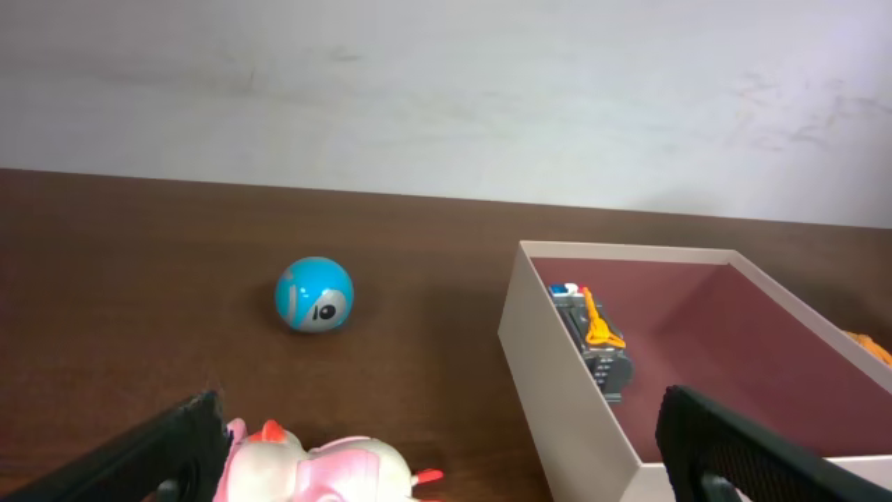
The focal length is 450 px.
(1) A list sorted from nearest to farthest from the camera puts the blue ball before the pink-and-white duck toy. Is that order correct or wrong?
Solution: wrong
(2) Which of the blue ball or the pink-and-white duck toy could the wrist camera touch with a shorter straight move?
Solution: the pink-and-white duck toy
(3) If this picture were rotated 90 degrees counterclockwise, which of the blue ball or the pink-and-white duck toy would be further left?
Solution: the blue ball
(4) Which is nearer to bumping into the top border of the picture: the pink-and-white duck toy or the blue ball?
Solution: the blue ball
